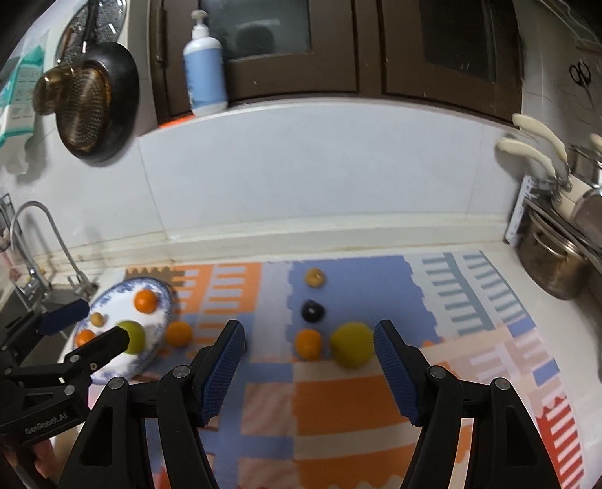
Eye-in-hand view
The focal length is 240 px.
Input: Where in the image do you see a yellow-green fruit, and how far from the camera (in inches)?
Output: (351, 345), 9 inches
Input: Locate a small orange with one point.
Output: (307, 343)
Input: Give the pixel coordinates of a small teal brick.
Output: Can't see any small teal brick.
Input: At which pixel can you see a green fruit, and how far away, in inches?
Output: (132, 336), 9 inches
